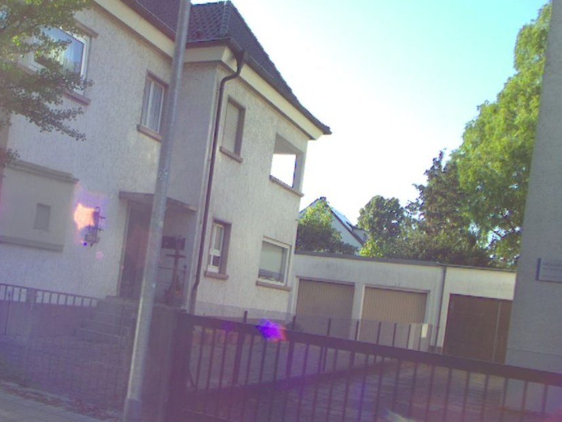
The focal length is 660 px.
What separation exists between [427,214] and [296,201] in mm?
10672

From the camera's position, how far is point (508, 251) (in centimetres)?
4946

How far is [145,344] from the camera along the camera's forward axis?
21.5 feet

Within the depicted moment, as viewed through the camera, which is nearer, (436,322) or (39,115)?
(39,115)

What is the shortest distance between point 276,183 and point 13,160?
39.4 ft

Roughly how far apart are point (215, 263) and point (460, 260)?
14568mm

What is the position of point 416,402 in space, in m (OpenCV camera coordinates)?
(2.18, 3.02, 11.26)

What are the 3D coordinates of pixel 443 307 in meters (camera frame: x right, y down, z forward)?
(5.51, 3.26, 24.52)

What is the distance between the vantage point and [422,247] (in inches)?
1196

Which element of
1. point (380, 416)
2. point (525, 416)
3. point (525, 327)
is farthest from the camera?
point (525, 327)

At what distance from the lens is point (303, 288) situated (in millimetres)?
26636

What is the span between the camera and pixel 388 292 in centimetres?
2552

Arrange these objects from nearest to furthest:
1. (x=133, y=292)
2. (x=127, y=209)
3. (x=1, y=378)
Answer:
(x=1, y=378) < (x=127, y=209) < (x=133, y=292)

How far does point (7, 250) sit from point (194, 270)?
551cm

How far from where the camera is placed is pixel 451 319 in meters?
24.5

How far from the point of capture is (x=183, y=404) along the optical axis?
669cm

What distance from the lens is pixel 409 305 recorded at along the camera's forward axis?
82.7ft

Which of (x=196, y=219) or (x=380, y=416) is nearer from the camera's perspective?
(x=380, y=416)

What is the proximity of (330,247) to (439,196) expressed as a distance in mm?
5415

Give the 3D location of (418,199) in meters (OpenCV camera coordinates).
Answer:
(6.08, -0.40, 32.56)

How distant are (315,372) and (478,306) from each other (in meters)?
13.4

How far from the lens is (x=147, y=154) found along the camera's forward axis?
16.3m

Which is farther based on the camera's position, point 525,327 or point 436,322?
point 436,322
